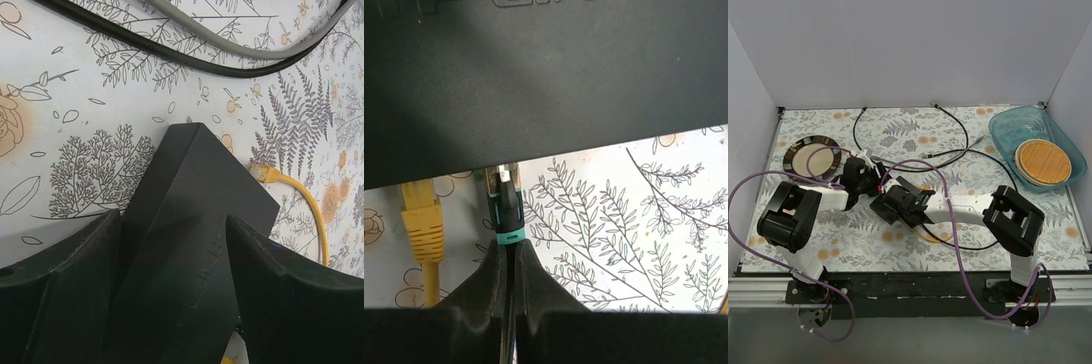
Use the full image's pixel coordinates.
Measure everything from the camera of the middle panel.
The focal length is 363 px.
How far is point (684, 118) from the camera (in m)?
0.124
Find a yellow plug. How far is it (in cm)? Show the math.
Pixel: (422, 219)
Opposite edges: (411, 245), (443, 239)
Size in the image = √((443 - 411)² + (245 - 239)²) = 33 px
Real size ≈ 1.1 cm
Depth = focal length × real size / size in the image = 363 × 1.1 / 33 = 12.1 cm
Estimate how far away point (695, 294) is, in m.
0.198
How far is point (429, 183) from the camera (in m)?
0.115
